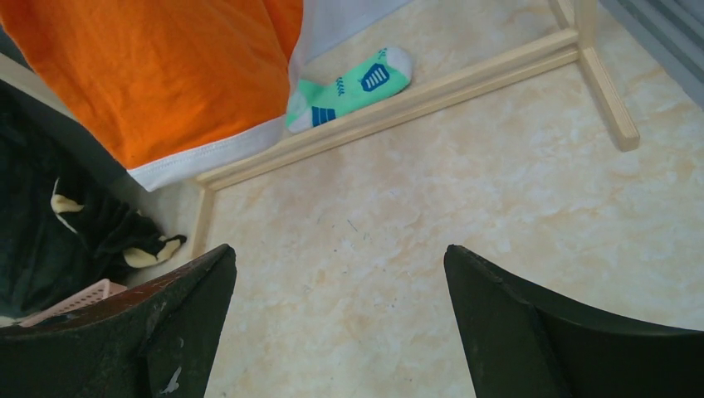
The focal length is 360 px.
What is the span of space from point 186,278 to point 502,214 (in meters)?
0.346

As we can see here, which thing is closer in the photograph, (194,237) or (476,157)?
(476,157)

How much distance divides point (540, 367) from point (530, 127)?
385 millimetres

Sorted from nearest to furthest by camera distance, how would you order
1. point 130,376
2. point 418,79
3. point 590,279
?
point 130,376 < point 590,279 < point 418,79

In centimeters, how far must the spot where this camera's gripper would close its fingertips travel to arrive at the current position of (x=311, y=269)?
33.3

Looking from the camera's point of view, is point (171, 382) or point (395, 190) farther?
point (395, 190)

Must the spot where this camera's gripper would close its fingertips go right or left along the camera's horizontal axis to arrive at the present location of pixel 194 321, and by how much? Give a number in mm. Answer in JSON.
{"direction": "left", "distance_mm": 43}

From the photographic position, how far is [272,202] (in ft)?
1.848

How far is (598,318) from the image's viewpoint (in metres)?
0.073

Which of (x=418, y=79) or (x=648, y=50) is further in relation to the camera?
(x=418, y=79)

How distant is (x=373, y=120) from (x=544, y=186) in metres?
0.235

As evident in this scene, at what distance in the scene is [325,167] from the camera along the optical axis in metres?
0.540

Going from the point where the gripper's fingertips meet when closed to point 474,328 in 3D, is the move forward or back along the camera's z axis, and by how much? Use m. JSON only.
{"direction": "back", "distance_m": 0.033}

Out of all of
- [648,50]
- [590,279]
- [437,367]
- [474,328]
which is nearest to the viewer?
[474,328]

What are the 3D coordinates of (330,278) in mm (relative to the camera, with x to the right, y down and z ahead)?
(-28, 96, 451)

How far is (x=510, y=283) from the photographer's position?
3.92 inches

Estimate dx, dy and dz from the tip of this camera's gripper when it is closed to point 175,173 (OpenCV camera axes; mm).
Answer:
(-118, -40, 97)

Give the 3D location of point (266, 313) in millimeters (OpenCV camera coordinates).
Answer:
(-114, 150, 477)

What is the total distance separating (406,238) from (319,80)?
1.186 ft

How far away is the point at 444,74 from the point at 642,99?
23.1 cm

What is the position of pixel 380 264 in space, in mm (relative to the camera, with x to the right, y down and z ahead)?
(33, 74, 425)

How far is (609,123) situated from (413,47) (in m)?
0.302

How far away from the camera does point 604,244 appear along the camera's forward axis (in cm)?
32.3

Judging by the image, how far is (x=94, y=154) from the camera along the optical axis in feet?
2.547

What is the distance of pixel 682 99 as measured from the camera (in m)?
0.342

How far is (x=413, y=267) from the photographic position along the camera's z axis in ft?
1.324

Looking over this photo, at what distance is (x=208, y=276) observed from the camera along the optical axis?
4.64 inches
